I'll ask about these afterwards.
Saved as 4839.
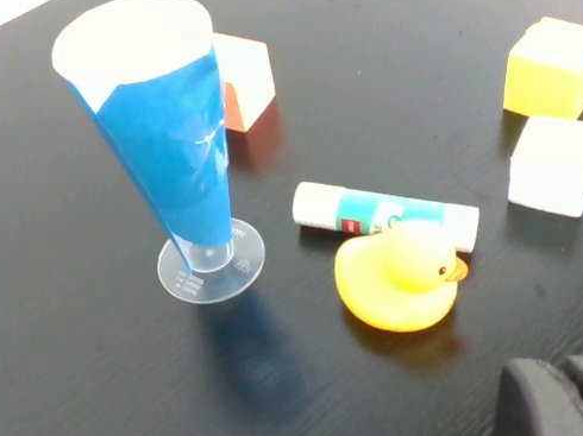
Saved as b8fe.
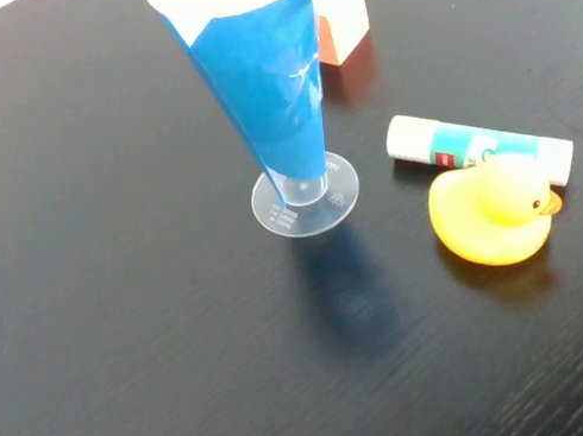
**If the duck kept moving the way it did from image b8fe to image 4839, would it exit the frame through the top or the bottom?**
the bottom

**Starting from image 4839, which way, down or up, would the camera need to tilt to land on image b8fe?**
down

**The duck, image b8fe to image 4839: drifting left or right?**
left

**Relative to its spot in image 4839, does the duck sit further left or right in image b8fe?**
right

